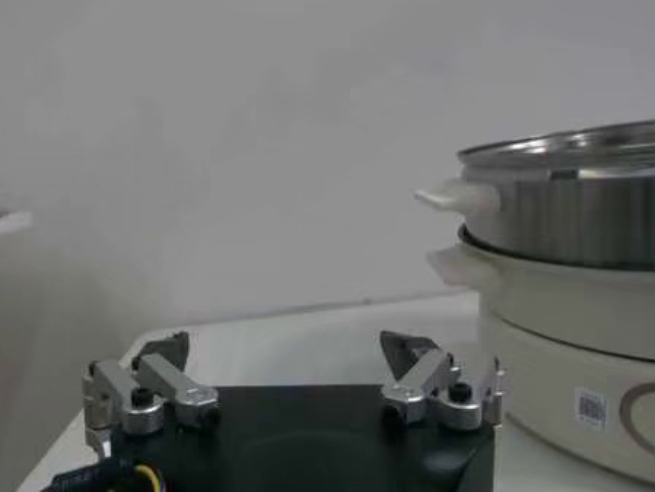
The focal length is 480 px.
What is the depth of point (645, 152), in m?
0.26
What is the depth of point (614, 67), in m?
0.63
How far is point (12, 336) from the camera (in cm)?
78.7
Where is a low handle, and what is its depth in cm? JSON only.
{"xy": [458, 196], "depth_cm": 36.1}
